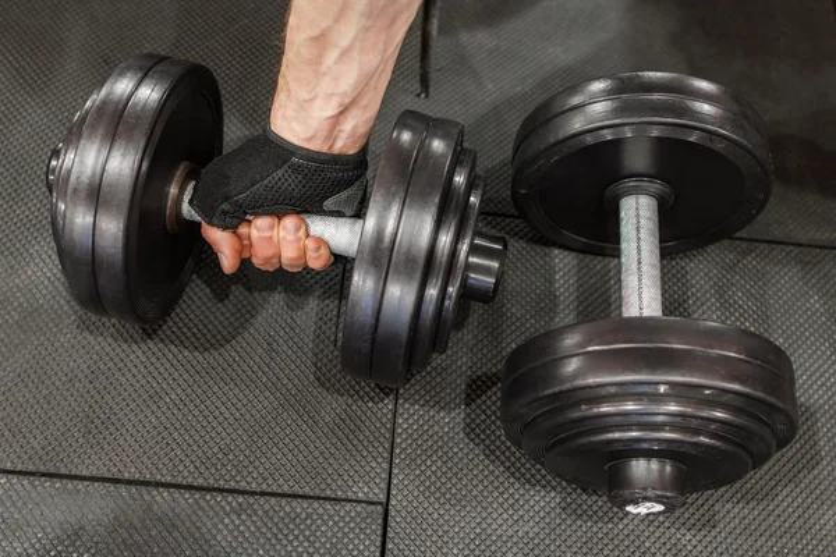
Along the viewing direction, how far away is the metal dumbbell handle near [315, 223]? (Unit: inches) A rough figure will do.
39
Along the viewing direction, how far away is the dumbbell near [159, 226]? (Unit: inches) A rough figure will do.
39
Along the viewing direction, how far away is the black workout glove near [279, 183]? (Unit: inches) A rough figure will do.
38
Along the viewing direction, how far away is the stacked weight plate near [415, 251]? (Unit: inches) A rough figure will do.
35
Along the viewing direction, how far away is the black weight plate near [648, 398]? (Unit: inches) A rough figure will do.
35
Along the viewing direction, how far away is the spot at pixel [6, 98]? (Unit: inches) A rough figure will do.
47
